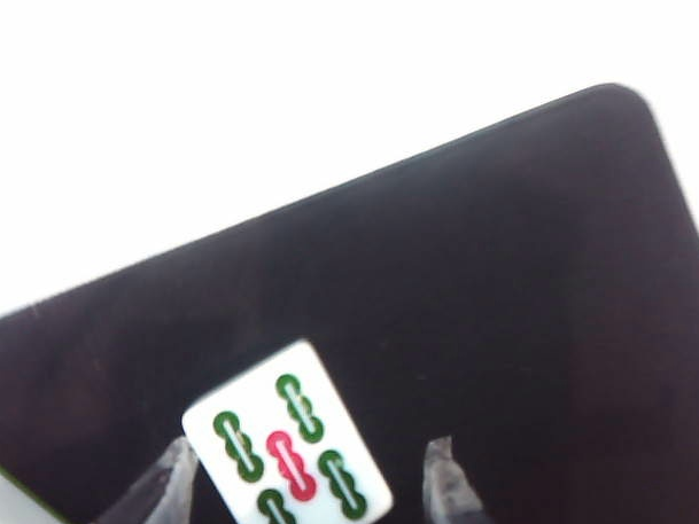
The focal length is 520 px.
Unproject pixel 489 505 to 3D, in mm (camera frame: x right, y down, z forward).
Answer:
(39, 68, 146)

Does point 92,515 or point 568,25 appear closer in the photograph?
point 92,515

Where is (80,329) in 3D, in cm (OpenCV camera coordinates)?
(-6.9, 1.8, 13.7)

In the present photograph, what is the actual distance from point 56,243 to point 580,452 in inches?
6.13

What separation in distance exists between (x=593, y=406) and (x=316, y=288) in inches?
3.46

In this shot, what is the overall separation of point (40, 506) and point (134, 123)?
4.01 inches

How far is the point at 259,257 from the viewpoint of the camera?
143 millimetres

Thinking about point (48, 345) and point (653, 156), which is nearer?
point (48, 345)

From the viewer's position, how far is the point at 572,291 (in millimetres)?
153

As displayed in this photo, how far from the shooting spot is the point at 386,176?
0.149m

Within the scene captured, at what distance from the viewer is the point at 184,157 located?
0.144 metres

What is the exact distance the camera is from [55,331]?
0.446ft

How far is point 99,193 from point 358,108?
7.5 cm

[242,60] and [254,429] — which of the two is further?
[242,60]

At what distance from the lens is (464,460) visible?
0.478ft

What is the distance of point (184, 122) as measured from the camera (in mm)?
145

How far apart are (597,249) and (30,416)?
0.162 m

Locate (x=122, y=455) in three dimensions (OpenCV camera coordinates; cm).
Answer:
(-5.8, 5.0, 13.6)

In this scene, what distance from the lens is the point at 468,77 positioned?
15.5 centimetres

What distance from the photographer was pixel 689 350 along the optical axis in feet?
0.512

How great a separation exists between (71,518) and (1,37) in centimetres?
12.8
